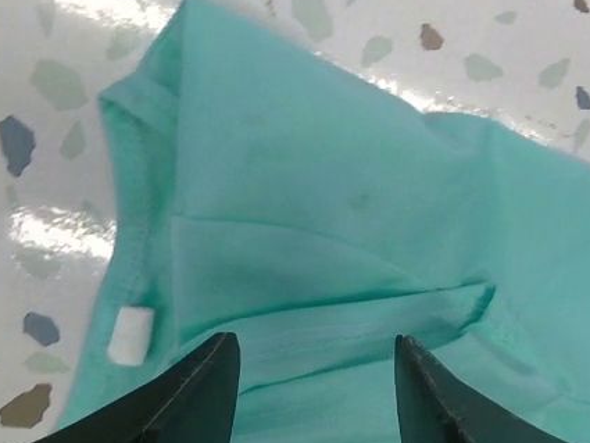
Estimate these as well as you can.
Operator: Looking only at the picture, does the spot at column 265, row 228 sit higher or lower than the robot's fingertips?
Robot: higher
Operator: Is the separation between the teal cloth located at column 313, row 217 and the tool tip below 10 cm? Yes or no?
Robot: yes
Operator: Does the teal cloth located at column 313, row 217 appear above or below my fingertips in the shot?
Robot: above
